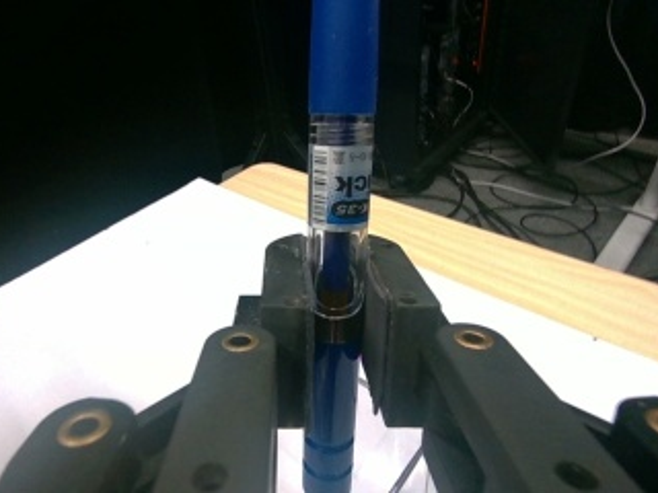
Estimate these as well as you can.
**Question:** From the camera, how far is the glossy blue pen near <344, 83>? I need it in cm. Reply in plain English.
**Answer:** The glossy blue pen near <344, 83> sits 8.1cm from the camera.

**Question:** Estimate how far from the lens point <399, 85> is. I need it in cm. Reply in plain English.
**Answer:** From the lens, point <399, 85> is about 148.6cm away.

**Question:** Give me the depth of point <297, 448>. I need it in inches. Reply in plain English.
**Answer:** Along the camera's viewing axis, point <297, 448> is 9.2in out.

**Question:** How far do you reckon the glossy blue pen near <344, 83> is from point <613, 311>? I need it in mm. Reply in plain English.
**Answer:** A string stretched from the glossy blue pen near <344, 83> to point <613, 311> would measure 309mm.

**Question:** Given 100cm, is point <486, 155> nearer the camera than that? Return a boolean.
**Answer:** false

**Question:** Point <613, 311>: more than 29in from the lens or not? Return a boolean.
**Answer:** false

